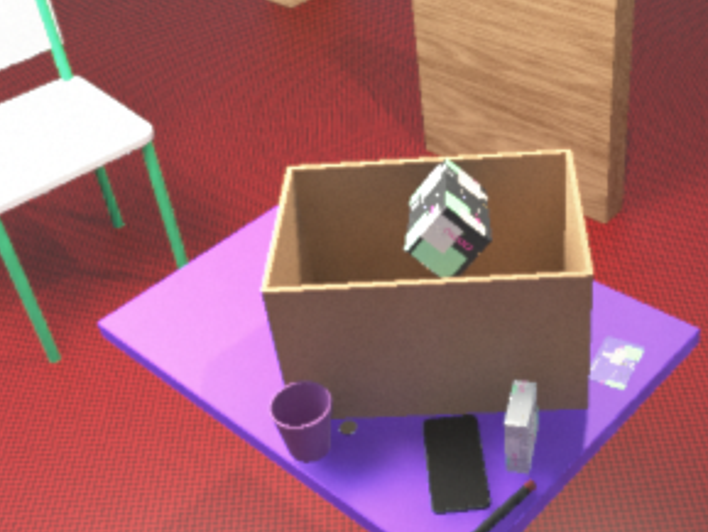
**Question:** What is the depth value of the card at column 616, row 361?
**Answer:** It's roughly 4.2 feet from the lens.

**Question:** Depth estimate for the cup at column 300, row 410, please.
**Answer:** About 4.1 feet.

**Question:** Estimate the depth separation of the spot at pixel column 437, row 175 relative to the box at column 520, row 427.
**Answer:** Something like 0.6 feet.

